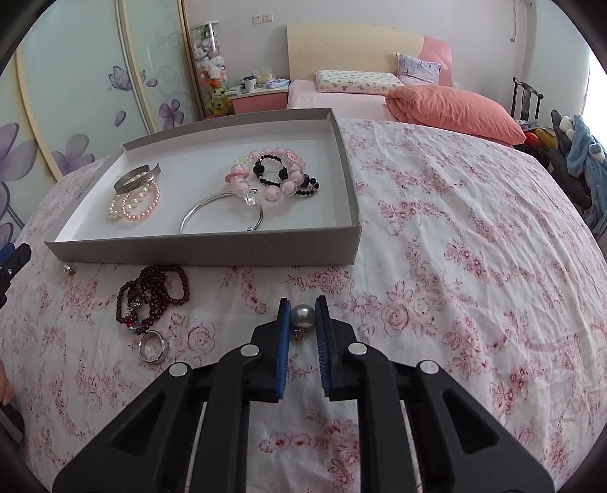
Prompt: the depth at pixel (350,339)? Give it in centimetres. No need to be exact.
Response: roughly 8 centimetres

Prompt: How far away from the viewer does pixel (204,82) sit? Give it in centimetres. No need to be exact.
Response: roughly 152 centimetres

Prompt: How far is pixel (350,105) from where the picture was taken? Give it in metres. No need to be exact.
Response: roughly 1.17 metres

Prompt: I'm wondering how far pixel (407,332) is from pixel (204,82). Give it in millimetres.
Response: roughly 2217 millimetres

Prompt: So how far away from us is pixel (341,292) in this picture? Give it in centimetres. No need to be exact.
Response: roughly 14 centimetres

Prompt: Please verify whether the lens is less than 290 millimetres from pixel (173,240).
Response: yes

